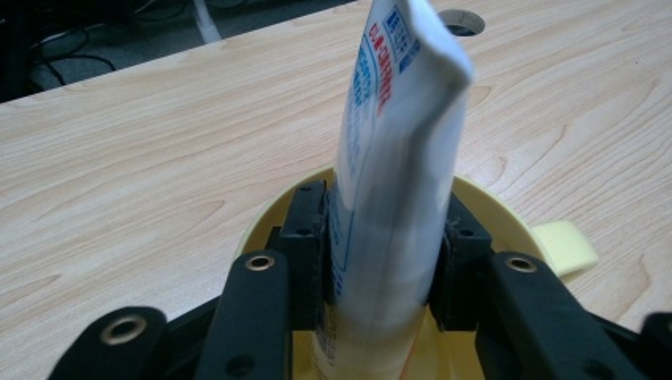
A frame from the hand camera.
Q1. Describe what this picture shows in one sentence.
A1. A black two-fingered gripper is around a white tube with blue and red print, which stands in a yellow cup on a light wooden table.

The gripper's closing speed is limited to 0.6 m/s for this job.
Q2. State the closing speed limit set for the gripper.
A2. The gripper's closing speed limit is 0.6 m/s.

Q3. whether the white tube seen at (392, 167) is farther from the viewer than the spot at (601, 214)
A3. no

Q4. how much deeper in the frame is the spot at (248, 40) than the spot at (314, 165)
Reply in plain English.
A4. By about 0.083 m.

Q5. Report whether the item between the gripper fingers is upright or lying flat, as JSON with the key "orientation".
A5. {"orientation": "upright"}

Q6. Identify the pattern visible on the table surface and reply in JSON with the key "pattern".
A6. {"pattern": "wood grain"}

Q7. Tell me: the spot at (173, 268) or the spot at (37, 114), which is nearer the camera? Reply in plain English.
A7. Going with the spot at (173, 268).

